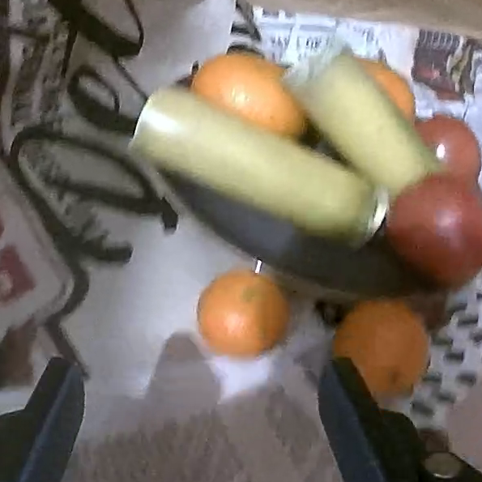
[request] If the arm reached for the image centre instead of the red tomato at (443, 231), which way would it need to shift to reach the red tomato at (443, 231), right or left?
[reply] Right
[request] Which side of the red tomato at (443, 231), right or left, should a spoon go if it must sit between the red tomato at (443, 231) and the orange at (241, 307) in the picture?
[reply] Left
